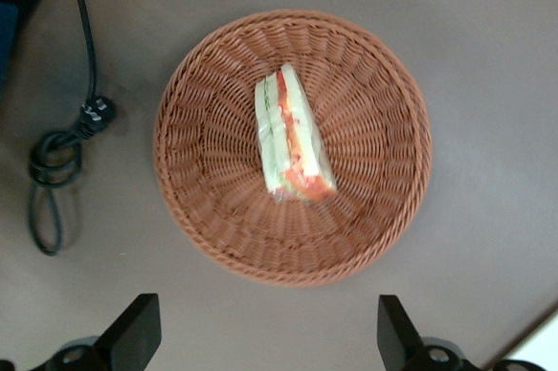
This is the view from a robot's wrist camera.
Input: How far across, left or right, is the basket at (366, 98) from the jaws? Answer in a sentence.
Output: I'd say 8.7 cm to the right.
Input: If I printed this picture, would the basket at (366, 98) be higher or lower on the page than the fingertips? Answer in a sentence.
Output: The basket at (366, 98) is higher in the picture.
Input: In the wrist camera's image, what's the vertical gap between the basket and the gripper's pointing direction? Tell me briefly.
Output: 10.0 cm up in the tool frame.
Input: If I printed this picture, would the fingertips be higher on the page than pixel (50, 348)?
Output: Yes.
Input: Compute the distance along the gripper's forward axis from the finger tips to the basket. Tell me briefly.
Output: The basket: 26.6 cm.
